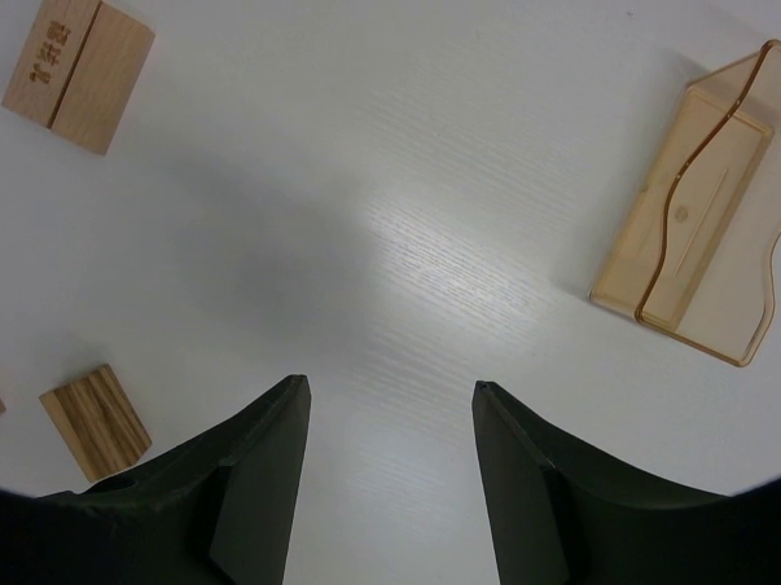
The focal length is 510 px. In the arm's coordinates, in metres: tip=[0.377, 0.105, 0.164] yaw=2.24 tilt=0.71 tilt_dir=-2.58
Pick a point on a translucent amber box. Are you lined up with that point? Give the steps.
Translucent amber box: at (700, 214)
Going straight down, the gripper lands at: (361, 309)
Offset right in the picture ≈ 0.228 m
Offset up in the picture ≈ 0.062 m
Picture right, in the arm's axes = (cos(yaw), sin(yaw)) = (cos(2.24), sin(2.24)) = (-0.620, 0.784)
Picture up, in the arm's axes = (-sin(yaw), cos(yaw)) = (-0.784, -0.620)
Move = offset right × picture right + offset up × picture up = 0.228 × (-0.620, 0.784) + 0.062 × (-0.784, -0.620) = (-0.190, 0.140) m
Target = tip + move = (0.377, 0.105) + (-0.190, 0.140) = (0.187, 0.245) m
Length of the move = √((-0.190)² + 0.140²) = 0.236 m
Lined up (within 0.02 m)? 0.236 ≥ 0.02, so no
